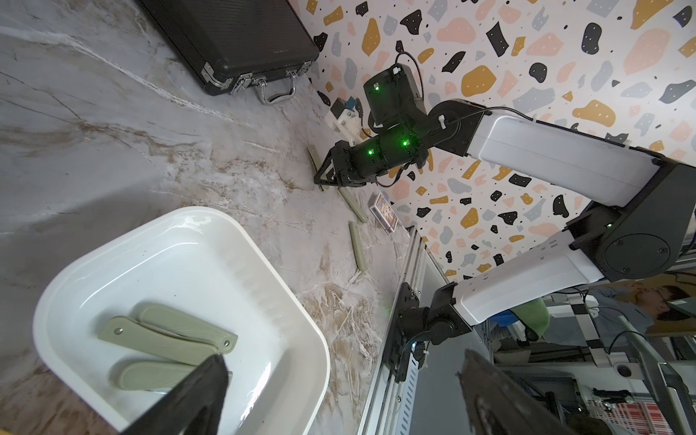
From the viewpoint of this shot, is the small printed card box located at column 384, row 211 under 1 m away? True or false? true
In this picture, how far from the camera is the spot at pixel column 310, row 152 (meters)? 0.502
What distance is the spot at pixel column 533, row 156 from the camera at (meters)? 0.302
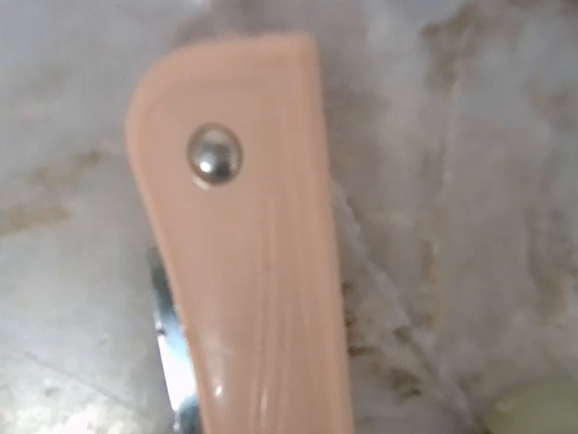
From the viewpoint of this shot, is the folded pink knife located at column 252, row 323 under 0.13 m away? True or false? true
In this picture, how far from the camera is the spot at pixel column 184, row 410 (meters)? 0.077
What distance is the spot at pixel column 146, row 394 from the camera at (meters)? 0.081
